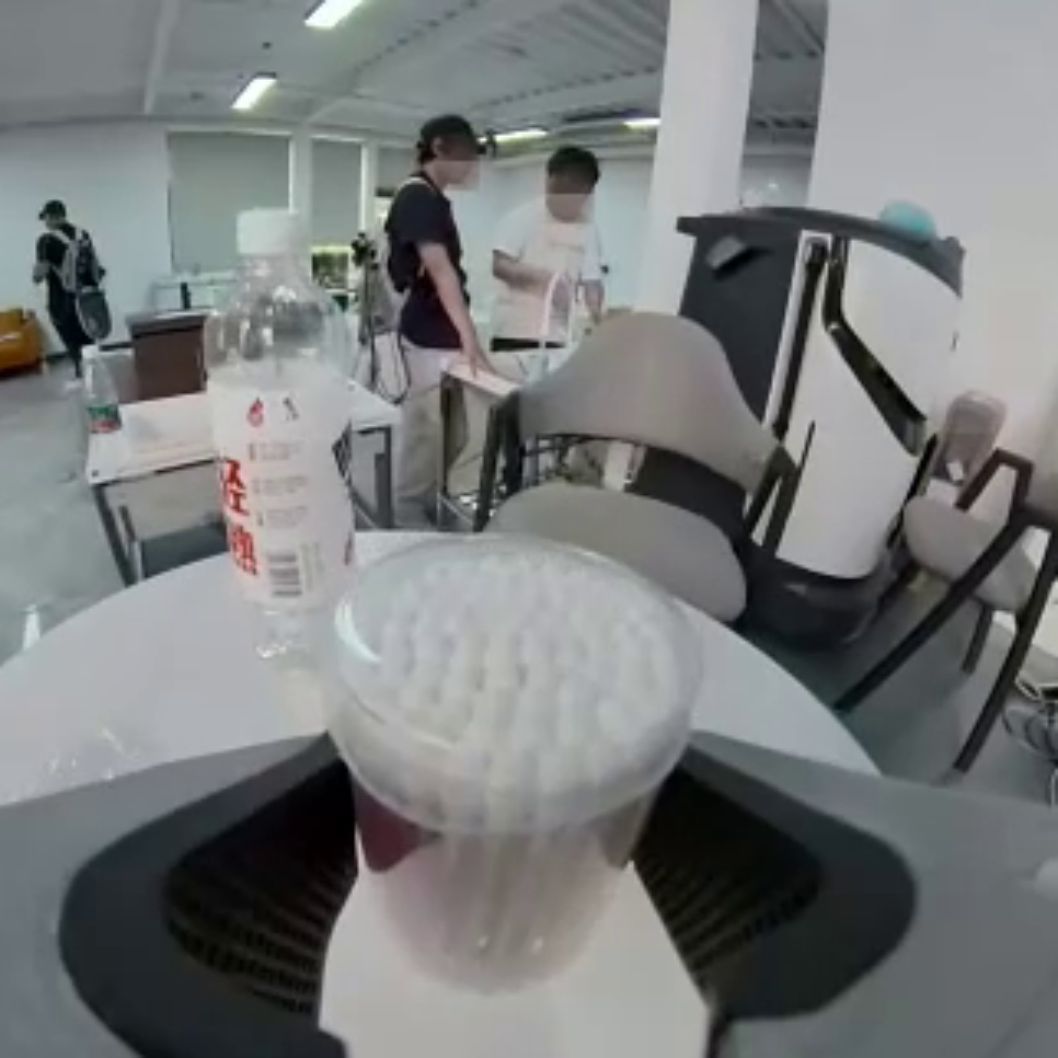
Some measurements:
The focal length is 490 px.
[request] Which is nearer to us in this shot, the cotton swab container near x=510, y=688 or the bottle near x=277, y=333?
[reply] the cotton swab container
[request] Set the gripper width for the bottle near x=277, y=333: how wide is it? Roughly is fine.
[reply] 0.06 m
